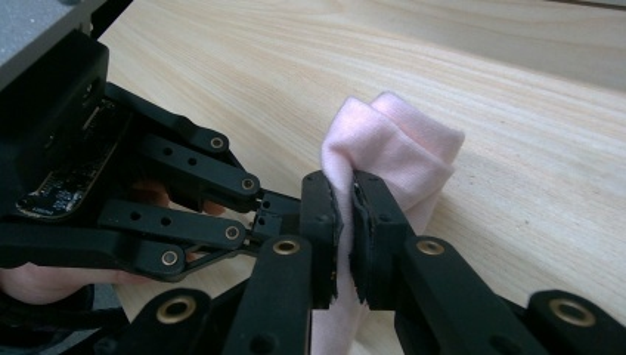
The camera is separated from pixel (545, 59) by 6 inches.
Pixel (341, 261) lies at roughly 4 inches from the camera.
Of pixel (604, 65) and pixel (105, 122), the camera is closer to pixel (105, 122).
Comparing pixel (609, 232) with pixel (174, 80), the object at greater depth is pixel (174, 80).
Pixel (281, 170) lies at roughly 7 inches from the camera.
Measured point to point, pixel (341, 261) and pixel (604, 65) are 6 inches apart.
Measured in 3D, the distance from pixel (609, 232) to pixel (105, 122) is 7 inches.
